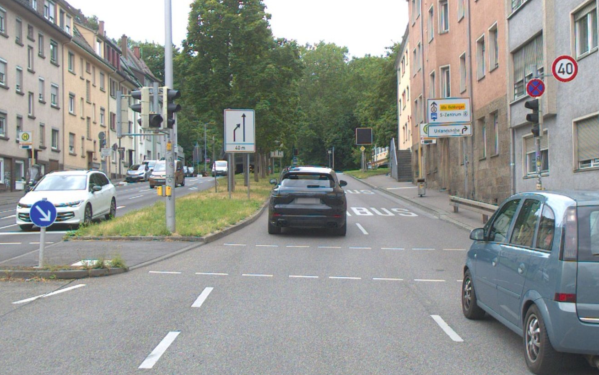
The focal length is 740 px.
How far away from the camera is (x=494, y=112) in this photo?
2755 centimetres

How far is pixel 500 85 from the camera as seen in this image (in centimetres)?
2639

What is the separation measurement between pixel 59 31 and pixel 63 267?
45448mm

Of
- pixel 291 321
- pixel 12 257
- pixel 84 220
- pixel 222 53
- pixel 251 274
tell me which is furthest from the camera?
pixel 222 53

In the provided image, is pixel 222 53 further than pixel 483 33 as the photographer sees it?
Yes

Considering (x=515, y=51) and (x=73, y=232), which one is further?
(x=515, y=51)

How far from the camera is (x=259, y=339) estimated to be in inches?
297

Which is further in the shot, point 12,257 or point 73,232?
point 73,232

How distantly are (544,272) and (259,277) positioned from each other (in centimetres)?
609

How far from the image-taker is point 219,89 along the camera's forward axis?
31866 millimetres

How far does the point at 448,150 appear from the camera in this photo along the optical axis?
36923 millimetres

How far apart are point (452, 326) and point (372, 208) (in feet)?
65.2

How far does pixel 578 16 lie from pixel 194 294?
13704mm

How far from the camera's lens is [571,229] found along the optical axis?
6.36 m

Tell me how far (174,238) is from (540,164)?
11.8 metres

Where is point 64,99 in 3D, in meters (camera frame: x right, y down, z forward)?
(-17.52, -6.23, 55.66)

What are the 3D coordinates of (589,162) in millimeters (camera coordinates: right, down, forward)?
(7386, -607, 18651)

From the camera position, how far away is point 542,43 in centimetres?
2132

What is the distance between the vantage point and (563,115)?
786 inches

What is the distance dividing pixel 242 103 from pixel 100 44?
1591 inches

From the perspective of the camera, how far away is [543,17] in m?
20.9

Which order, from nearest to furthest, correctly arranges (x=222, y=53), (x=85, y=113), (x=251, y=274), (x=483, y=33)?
(x=251, y=274)
(x=483, y=33)
(x=222, y=53)
(x=85, y=113)

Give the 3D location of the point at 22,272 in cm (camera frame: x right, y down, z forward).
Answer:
(-421, 122, 1134)
